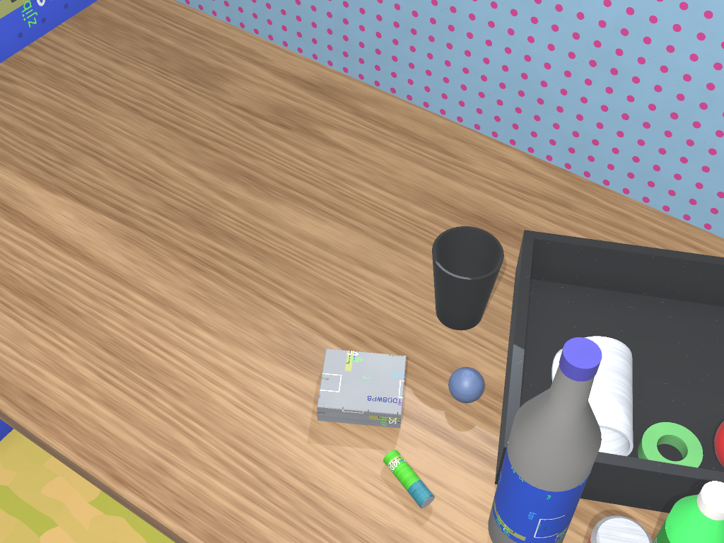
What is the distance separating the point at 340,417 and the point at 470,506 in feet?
0.549

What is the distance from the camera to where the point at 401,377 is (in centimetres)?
103.9

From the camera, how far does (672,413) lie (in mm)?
1045

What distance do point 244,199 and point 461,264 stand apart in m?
0.320

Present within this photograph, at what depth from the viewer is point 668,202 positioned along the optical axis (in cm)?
134.7

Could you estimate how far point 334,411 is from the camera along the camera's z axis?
101.7 centimetres

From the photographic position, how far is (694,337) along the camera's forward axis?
3.654ft

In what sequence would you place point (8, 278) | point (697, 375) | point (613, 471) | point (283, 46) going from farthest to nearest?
point (283, 46)
point (8, 278)
point (697, 375)
point (613, 471)

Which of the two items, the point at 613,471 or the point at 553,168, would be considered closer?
the point at 613,471

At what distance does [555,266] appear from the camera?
1146 mm

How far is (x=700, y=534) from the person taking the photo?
813mm

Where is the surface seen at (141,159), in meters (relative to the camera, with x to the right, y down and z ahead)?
(-0.305, -0.155, 1.307)

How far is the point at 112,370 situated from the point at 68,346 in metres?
0.066

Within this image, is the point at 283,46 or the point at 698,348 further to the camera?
the point at 283,46

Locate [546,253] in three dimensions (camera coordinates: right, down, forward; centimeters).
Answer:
(22.0, -2.2, 113.1)

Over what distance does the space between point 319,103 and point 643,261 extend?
0.536 m

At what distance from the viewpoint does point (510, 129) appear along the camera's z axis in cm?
143.1
